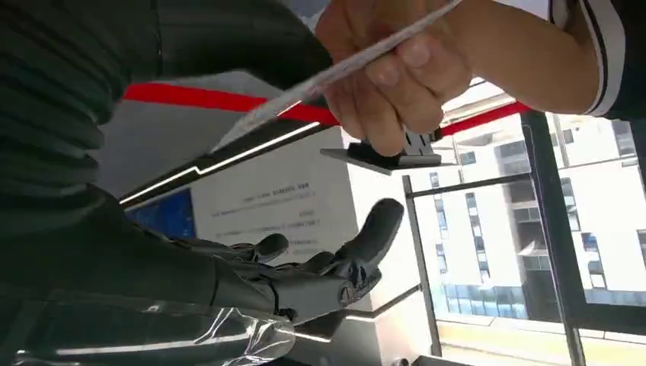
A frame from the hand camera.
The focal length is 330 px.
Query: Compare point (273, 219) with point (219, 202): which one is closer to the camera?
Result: point (273, 219)
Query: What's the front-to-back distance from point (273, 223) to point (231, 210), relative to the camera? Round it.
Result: approximately 2 ft
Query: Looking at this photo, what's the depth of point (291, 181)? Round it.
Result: approximately 12 ft
